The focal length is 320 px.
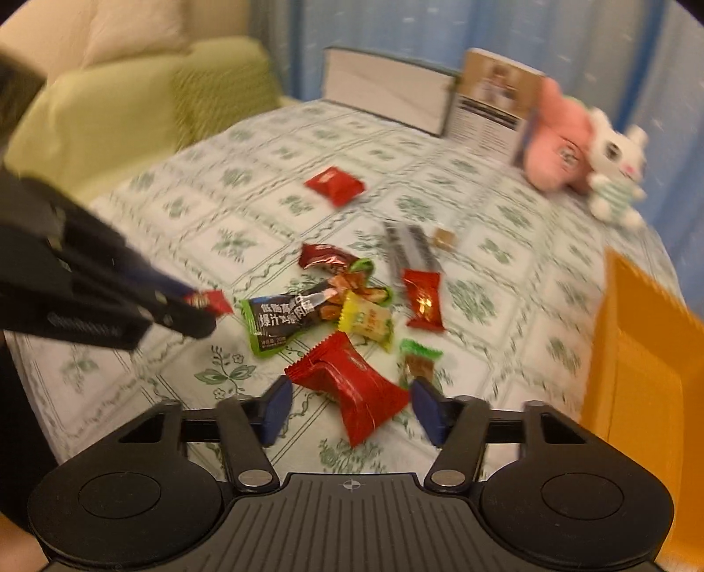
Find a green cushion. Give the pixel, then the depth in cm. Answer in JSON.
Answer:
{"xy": [131, 105], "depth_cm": 81.3}

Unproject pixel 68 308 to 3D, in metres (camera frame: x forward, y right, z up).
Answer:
(0.079, -0.092, -0.001)

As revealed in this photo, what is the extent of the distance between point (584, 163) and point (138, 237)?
0.650m

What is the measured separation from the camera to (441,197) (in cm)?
37.4

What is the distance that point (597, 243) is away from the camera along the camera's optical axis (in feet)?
1.203

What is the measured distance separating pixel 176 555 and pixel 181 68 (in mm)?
1381

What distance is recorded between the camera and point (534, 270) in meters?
0.305

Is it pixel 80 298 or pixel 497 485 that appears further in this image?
pixel 80 298

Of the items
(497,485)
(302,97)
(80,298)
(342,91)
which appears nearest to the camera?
(497,485)

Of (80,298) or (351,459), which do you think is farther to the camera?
(351,459)

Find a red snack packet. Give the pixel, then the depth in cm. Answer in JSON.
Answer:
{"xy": [347, 387], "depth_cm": 17.5}

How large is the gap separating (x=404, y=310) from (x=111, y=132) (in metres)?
1.216

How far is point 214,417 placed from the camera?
0.273 ft

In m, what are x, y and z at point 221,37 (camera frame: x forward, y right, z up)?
(1.080, -0.608, 1.265)

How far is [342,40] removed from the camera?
36.31 inches

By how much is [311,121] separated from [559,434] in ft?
1.877

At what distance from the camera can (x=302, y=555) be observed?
38mm

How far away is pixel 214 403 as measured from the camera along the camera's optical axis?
0.188 metres

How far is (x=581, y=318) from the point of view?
26.9cm
